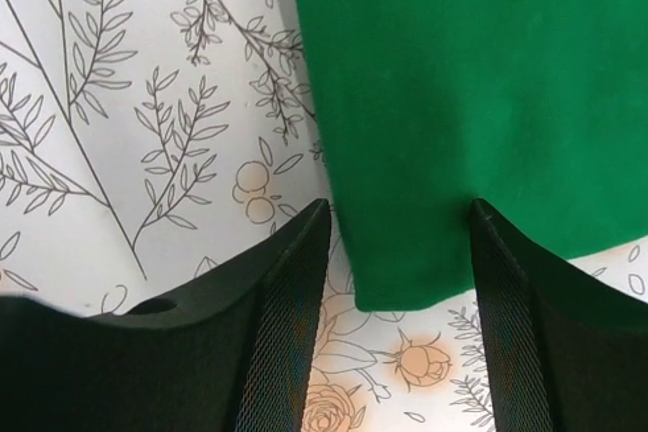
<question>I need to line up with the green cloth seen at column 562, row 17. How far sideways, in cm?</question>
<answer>4.7 centimetres to the right</answer>
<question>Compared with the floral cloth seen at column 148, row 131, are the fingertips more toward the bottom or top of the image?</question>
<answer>Bottom</answer>
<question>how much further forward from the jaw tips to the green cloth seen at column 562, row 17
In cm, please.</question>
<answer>About 4.2 centimetres</answer>
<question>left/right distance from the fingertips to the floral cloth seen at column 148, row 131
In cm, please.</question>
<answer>6.7 centimetres to the left</answer>
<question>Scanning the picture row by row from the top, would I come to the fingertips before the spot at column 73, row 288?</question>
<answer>Yes</answer>
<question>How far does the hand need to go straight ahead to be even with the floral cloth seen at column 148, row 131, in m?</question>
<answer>About 0.010 metres</answer>
